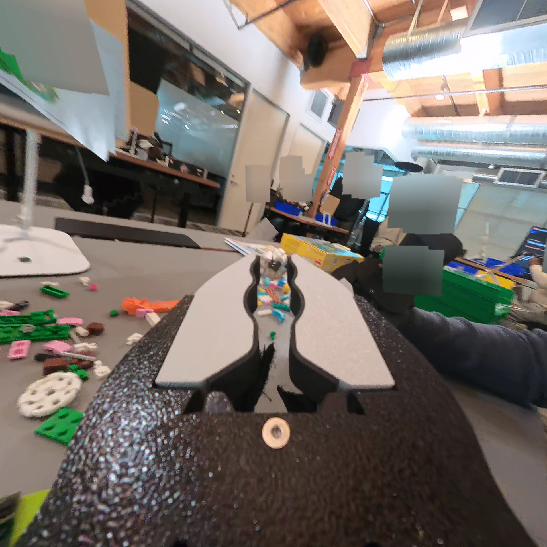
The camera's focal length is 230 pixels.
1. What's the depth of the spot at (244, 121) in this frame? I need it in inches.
~153.8 in.
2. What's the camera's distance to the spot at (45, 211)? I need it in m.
~0.447 m.
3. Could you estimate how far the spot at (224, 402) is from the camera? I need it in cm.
~5.8 cm.
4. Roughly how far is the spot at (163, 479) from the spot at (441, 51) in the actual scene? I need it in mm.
~3497 mm.
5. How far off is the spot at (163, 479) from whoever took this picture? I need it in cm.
~4.3 cm.
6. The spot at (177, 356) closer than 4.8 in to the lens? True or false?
True.
